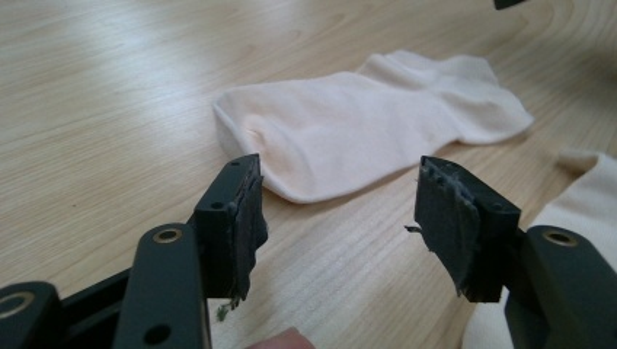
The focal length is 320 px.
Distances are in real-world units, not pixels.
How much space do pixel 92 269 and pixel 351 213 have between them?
0.105 m

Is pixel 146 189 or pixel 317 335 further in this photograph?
pixel 146 189

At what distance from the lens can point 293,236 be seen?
13.2cm

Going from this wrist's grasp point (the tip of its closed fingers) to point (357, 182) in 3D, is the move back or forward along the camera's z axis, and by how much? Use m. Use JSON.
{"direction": "forward", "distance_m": 0.039}

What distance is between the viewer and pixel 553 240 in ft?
0.209

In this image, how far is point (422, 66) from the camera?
8.76 inches

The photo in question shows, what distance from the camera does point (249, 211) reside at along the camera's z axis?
8.4 centimetres

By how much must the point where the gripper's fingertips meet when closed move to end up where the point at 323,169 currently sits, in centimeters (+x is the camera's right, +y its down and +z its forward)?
(-0.2, -1.0, 4.3)

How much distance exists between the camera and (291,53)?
22.7 centimetres

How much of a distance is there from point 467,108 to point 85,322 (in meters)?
0.206

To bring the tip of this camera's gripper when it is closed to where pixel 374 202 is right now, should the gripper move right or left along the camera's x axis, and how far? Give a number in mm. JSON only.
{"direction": "right", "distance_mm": 21}

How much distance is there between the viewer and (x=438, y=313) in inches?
4.48

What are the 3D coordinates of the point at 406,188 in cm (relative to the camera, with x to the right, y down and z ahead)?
(4.7, 0.6, 15.1)

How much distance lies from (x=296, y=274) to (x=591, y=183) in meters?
0.143

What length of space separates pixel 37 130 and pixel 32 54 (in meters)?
0.086

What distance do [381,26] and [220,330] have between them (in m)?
0.250

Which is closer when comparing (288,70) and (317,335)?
(317,335)

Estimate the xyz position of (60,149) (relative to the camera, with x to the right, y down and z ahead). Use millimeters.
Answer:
(-126, -13, 159)

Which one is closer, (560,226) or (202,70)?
(560,226)

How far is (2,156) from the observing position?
154 mm

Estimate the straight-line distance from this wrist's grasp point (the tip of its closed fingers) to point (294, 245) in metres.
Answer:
0.031

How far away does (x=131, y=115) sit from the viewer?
17.7 cm

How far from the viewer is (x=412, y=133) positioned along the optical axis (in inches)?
6.94

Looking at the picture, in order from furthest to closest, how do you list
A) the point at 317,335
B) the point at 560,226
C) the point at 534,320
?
the point at 560,226 > the point at 317,335 > the point at 534,320

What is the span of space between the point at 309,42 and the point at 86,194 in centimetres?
17.6

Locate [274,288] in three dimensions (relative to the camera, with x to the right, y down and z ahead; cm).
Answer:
(-1.3, 4.2, 11.7)

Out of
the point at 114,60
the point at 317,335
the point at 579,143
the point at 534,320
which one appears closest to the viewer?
the point at 534,320
